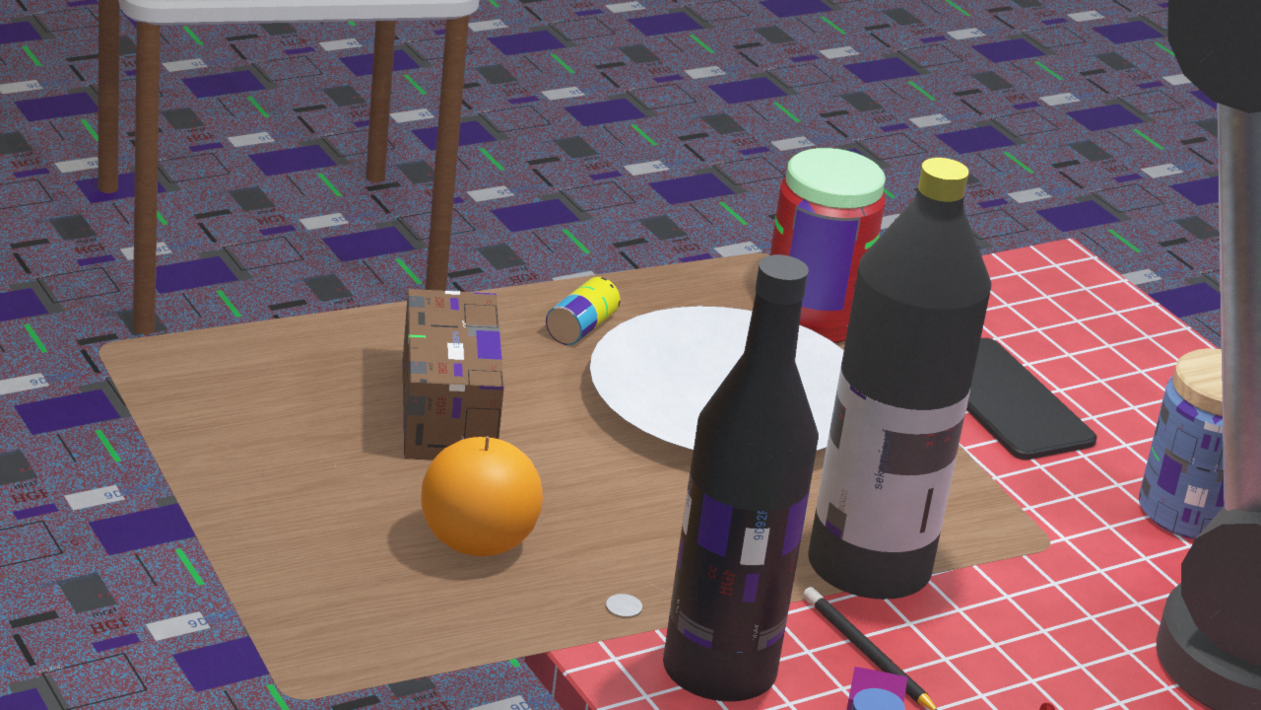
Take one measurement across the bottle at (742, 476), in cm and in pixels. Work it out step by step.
Real size: about 7.4 cm
Opposite edges: (691, 468), (809, 487)
Apparent size = sqrt((809 - 691)^2 + (487 - 468)^2) = 120 px
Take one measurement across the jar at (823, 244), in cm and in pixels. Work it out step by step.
Real size: about 14.3 cm
Opposite edges: (808, 329), (840, 150)
Apparent size = sqrt((840 - 808)^2 + (329 - 150)^2) = 182 px
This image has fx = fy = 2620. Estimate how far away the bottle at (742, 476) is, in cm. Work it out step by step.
Distance = focal length * real size / apparent size = 2620 * 7.4 / 120 = 161.6 cm
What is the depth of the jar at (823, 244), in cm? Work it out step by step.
Distance = focal length * real size / apparent size = 2620 * 14.3 / 182 = 205.9 cm
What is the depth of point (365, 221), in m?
3.66
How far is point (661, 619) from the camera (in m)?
1.76
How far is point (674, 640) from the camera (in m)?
1.69
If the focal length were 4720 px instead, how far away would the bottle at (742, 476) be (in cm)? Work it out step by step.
Distance = focal length * real size / apparent size = 4720 * 7.4 / 120 = 291.1 cm
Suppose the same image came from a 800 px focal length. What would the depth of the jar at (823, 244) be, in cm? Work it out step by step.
Distance = focal length * real size / apparent size = 800 * 14.3 / 182 = 62.9 cm
